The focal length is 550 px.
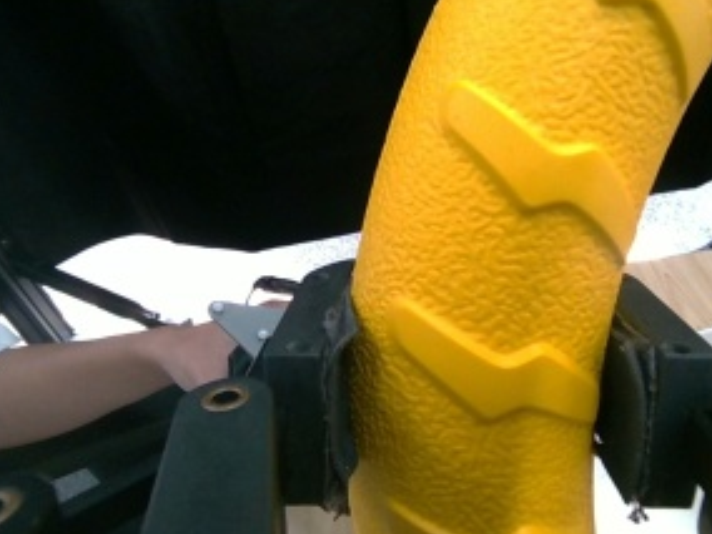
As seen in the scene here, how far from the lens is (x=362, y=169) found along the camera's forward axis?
52.23 inches

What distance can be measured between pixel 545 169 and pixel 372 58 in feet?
3.858

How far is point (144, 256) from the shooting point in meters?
1.547

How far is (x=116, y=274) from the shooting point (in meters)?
1.521

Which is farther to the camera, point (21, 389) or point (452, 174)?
point (21, 389)

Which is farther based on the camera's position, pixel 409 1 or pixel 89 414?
pixel 409 1

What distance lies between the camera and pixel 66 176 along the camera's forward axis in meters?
1.335

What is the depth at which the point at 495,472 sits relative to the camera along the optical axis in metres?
0.076

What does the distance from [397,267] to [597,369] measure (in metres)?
0.034

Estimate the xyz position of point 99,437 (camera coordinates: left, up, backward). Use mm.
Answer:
(232, -156, -523)

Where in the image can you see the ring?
(517,259)

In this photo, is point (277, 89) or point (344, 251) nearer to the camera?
point (277, 89)

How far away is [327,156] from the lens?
1.298 m

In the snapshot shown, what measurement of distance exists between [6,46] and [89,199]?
13.88 inches

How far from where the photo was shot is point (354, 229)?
1426 mm

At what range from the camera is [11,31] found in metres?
1.134

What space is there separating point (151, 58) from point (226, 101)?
0.157 meters

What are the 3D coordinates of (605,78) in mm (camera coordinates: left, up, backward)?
(-31, 23, -64)
